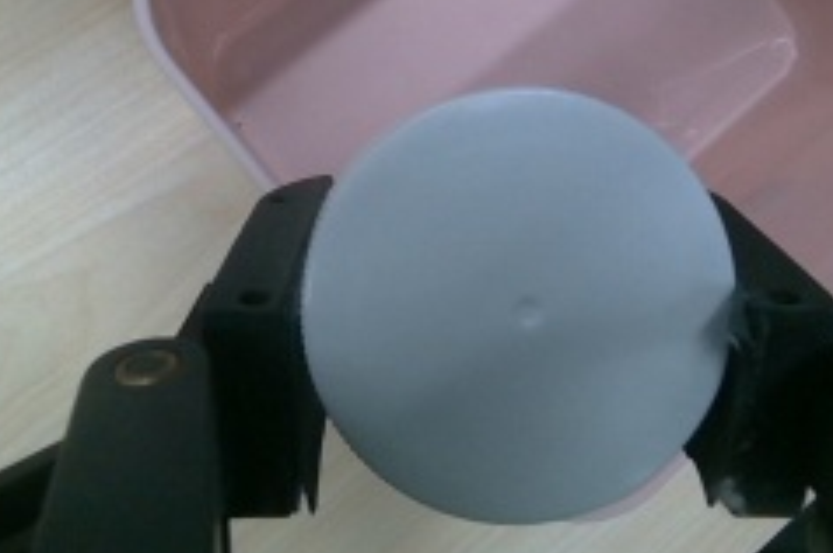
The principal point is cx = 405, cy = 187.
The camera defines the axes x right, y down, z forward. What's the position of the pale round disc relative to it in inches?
[0.5, 0.4, 3.1]
